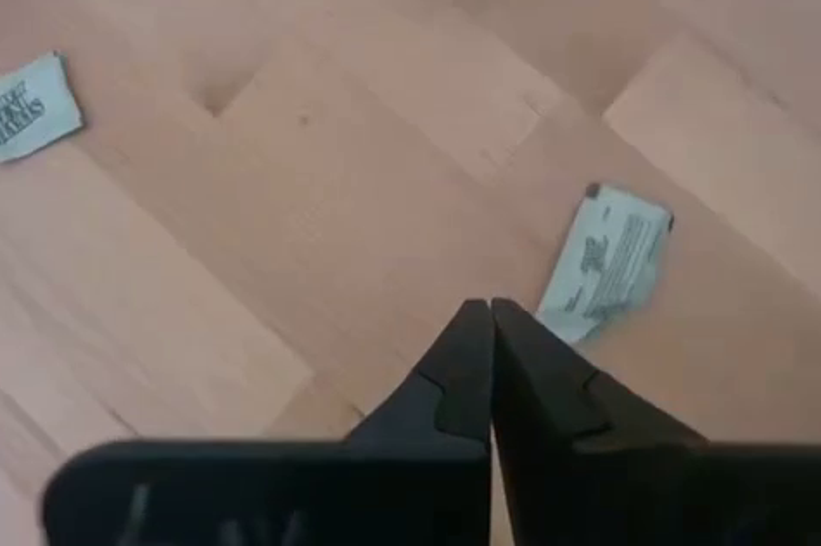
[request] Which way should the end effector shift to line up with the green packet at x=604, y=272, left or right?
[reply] right
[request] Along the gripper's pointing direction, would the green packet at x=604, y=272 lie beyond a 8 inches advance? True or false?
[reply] False
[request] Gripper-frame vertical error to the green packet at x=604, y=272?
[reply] 1.1 inches down
